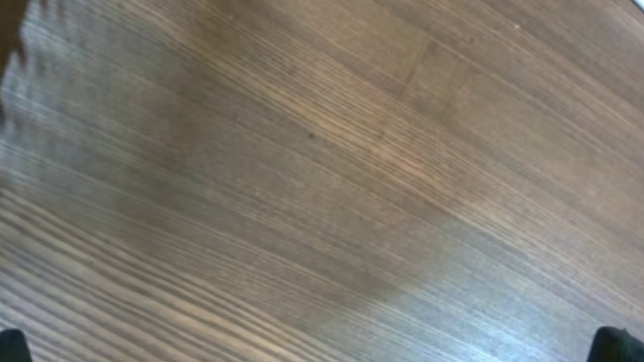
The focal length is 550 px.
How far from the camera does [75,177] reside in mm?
324

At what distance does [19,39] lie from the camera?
0.31 meters

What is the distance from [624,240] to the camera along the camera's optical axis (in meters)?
0.45

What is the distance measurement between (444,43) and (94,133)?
0.25 meters

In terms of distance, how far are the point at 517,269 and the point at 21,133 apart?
1.154ft

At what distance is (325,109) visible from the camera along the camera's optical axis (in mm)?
370

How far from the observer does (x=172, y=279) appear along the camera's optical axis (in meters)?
0.34

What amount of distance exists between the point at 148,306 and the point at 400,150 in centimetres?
19.5

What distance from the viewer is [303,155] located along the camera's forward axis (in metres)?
0.37

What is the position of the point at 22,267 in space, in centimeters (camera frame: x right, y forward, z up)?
(-17.4, 31.7, -5.0)

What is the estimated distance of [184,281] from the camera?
1.132 ft

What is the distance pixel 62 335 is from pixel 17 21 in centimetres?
18.6

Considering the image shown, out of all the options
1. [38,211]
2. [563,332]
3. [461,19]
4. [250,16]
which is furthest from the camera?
[563,332]

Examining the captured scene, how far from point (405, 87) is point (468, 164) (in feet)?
0.24

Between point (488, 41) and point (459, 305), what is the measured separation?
195mm

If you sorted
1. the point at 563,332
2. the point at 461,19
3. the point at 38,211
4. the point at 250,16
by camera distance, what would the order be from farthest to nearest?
1. the point at 563,332
2. the point at 461,19
3. the point at 250,16
4. the point at 38,211

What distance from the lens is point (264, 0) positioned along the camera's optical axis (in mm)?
356

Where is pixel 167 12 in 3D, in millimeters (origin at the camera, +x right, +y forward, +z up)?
(-96, 337, 105)

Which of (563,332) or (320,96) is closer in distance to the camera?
(320,96)

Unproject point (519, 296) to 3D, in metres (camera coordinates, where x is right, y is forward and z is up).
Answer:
(0.149, 0.422, -0.087)

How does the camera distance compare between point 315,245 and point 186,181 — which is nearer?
point 186,181

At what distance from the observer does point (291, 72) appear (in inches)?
14.27
